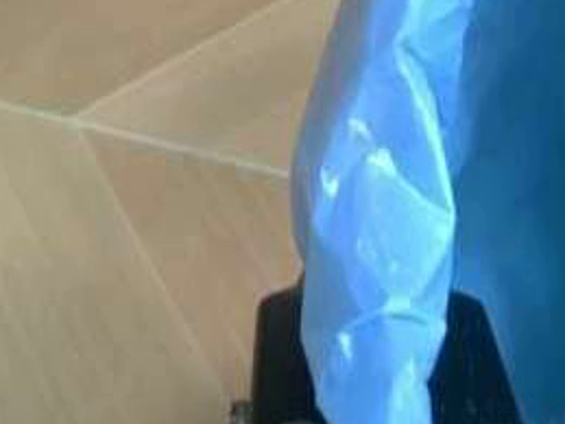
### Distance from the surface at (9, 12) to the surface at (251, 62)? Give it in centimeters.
Roughly 21.2 cm

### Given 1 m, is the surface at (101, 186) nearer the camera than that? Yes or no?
Yes

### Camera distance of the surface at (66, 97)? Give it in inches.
Roughly 23.1 in

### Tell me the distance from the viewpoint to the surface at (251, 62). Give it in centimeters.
Roughly 62.6 cm

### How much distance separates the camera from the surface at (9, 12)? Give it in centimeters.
Roughly 62.1 cm

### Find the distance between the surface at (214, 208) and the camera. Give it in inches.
Roughly 21.7 in

